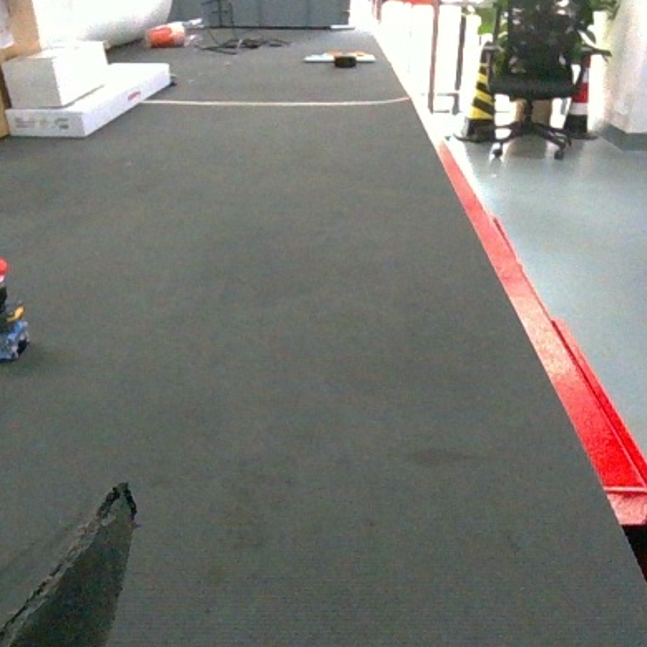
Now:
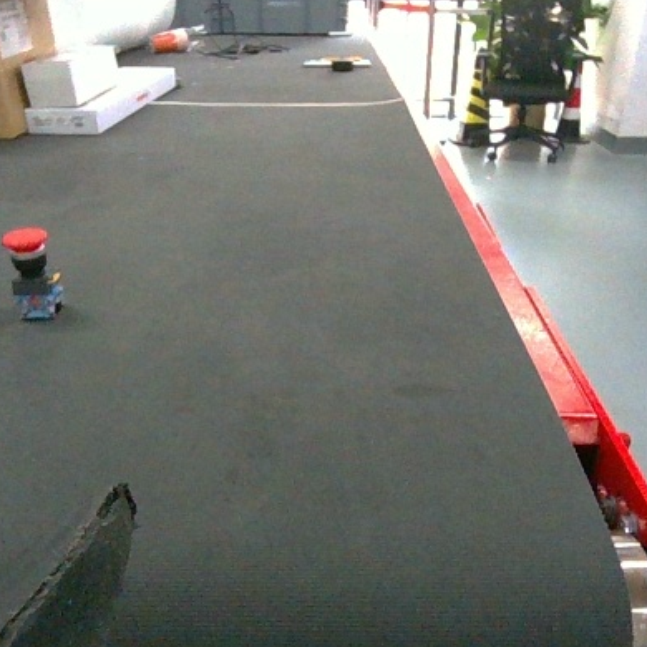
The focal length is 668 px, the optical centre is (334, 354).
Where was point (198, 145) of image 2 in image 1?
[190, 149]
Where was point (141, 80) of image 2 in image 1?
[133, 77]
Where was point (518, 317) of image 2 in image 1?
[546, 357]
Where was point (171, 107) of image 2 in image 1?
[164, 106]
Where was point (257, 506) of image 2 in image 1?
[244, 619]
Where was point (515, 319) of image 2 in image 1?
[544, 360]
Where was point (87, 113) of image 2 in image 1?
[72, 114]
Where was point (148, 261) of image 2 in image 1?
[129, 287]
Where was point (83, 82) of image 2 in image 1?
[69, 80]
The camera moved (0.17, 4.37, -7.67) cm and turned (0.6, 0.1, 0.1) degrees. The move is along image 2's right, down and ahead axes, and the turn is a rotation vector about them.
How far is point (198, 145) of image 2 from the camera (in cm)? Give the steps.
Match in image 1: (190, 149)
Lens distortion: small
Without the rotation = (190, 149) rotated by (-0.6, -0.1, -0.1) degrees = (189, 157)
Parallax in y = 157 - 145 = 12 px
Pixels from centre = 157 - 354 = -197 px
Depth = (focal length * move down - pixels from centre * move ahead) / parallax = (668 * 4.37 - (-197) * (-7.67)) / 12 = (2919.16 - 1510.99) / 12 = 1408.17 / 12 = 117.3 cm
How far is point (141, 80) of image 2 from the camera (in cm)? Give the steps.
Match in image 1: (133, 77)
Lens distortion: small
Without the rotation = (133, 77) rotated by (-0.6, -0.1, -0.1) degrees = (132, 85)
Parallax in x = 132 - 141 = -9 px, too small to triangulate
Depth ~ 150.7 cm
